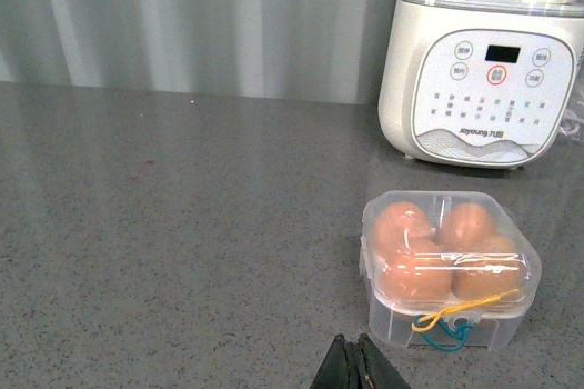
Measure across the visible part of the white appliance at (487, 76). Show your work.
Actual span ~ 19.4 cm
Edge pixels: (383, 76), (575, 76)
Span in the image = 575 - 383 = 192 px
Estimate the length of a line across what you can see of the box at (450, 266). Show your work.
Actual span ~ 10.9 cm
Edge pixels: (449, 350), (452, 192)
Span in the image = sqrt((452 - 449)**2 + (350 - 192)**2) = 158 px
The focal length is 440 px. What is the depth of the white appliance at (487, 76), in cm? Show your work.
Depth = focal length * actual span / span in the image = 440 * 19.4 / 192 = 44.5 cm
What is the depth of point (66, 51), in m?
0.701
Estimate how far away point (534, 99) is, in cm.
44.3
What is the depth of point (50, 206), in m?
0.399
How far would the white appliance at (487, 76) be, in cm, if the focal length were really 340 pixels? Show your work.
Depth = focal length * actual span / span in the image = 340 * 19.4 / 192 = 34.4 cm
